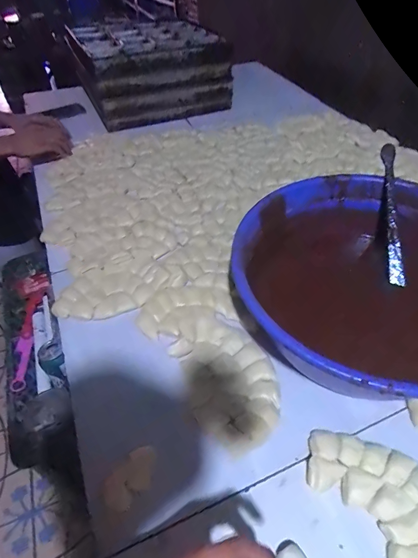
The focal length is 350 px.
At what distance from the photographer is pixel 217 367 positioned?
0.556 metres

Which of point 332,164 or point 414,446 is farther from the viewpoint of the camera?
point 332,164

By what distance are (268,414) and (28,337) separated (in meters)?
0.592

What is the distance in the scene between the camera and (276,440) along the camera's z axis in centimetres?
48.7

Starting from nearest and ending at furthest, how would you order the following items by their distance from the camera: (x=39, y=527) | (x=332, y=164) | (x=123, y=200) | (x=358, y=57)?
(x=123, y=200) < (x=332, y=164) < (x=358, y=57) < (x=39, y=527)

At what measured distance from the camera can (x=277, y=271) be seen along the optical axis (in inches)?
27.26

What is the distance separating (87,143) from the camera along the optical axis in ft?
3.482

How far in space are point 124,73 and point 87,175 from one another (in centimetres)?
35.9

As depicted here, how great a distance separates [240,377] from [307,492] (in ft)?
0.563

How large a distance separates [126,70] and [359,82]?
72.7 centimetres

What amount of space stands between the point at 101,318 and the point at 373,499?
1.590 feet

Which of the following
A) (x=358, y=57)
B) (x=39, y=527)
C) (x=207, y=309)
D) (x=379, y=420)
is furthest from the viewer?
(x=39, y=527)

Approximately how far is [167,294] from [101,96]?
2.360ft

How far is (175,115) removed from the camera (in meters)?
1.168

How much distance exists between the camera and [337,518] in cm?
42.6

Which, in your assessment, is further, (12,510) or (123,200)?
(12,510)

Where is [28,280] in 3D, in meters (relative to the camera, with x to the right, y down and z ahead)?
(-0.476, 0.003, 0.930)

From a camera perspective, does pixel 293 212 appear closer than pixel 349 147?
Yes

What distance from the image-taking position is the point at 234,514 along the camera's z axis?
1.442 feet

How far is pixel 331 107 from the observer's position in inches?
46.10

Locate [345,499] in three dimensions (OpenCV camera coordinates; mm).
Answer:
(168, 271, 435)

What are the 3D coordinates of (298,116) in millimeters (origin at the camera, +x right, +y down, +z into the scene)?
(288, -526, 1139)

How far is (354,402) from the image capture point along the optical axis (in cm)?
52.1
